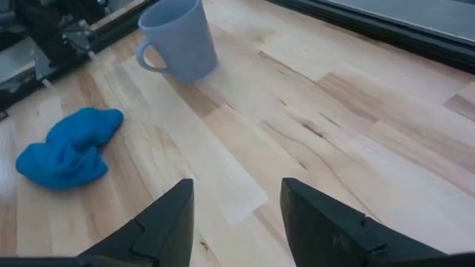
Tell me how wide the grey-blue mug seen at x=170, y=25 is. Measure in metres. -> 0.104m.
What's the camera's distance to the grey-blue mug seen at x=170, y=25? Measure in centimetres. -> 39.1cm.
